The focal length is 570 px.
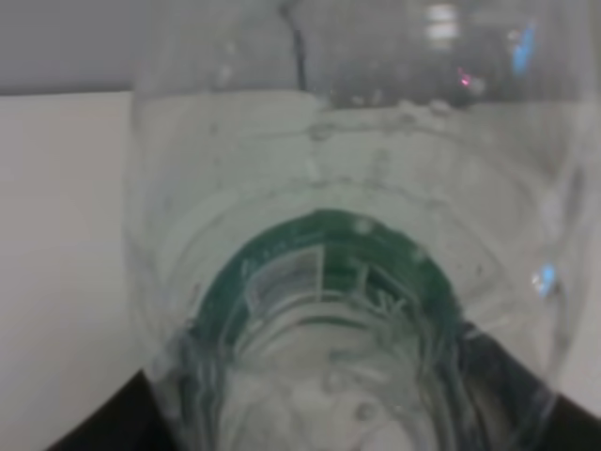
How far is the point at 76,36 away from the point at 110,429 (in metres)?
0.332

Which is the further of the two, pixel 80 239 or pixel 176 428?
pixel 80 239

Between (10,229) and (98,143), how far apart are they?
0.073 meters

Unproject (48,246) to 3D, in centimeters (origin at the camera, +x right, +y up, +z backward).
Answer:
(-11.3, -0.8, -25.3)

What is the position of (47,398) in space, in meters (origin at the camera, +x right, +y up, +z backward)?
(-0.087, -0.057, -0.194)

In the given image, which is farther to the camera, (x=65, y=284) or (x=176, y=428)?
(x=65, y=284)

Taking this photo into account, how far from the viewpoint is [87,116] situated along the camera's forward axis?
1.109 feet

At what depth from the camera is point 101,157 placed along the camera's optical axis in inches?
11.94

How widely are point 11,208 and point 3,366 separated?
0.318ft

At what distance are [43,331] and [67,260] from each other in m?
0.038

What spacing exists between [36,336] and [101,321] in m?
0.024

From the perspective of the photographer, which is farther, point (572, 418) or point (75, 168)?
point (75, 168)

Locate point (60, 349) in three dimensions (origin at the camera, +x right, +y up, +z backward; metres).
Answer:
(-0.089, -0.044, -0.209)

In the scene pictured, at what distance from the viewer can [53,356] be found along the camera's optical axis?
0.207m

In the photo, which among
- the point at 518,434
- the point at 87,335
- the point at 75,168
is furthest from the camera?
the point at 75,168

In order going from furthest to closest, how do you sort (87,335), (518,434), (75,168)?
(75,168), (87,335), (518,434)

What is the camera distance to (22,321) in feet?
0.723

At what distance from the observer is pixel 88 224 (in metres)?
0.262

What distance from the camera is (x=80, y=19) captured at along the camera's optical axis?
351mm

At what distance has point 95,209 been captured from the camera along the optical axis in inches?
10.62

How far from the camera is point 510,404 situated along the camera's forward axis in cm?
8.7

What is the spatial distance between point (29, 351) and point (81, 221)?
0.073 m

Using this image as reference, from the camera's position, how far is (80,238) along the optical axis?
255 mm
